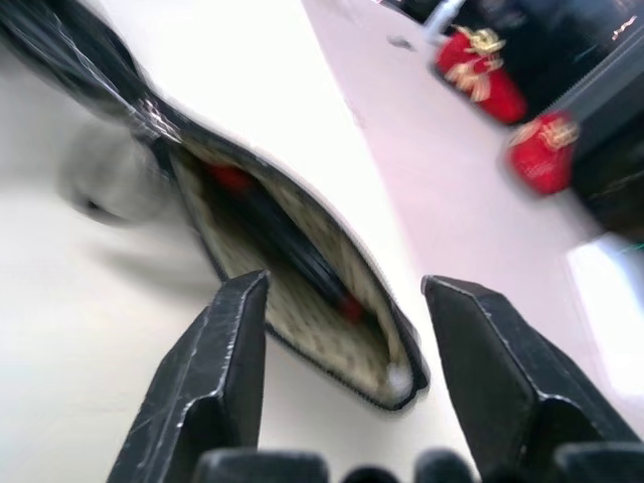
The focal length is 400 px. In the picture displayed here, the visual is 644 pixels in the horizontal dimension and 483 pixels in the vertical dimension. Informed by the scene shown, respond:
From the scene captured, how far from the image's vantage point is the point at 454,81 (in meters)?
0.675

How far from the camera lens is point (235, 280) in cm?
8.8

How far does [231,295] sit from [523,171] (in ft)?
1.860

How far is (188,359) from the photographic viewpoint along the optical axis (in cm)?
6.4

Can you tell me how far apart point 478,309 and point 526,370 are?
1.5cm

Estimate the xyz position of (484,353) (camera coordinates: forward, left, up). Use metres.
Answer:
(0.071, -0.029, -0.020)

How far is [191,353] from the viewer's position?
65 millimetres

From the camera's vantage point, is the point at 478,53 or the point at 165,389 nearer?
the point at 165,389

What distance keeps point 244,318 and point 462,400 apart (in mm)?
47

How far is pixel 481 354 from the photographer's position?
72 millimetres

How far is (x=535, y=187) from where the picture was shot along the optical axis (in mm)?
546

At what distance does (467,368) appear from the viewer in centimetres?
7.8

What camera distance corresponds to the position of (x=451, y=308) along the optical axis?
8.6cm

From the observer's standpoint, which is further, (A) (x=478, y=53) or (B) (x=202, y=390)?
(A) (x=478, y=53)

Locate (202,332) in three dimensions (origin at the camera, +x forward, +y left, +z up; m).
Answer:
(0.069, 0.020, -0.016)

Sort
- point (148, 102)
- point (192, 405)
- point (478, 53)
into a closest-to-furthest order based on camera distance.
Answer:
point (192, 405)
point (148, 102)
point (478, 53)

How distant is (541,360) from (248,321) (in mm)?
50
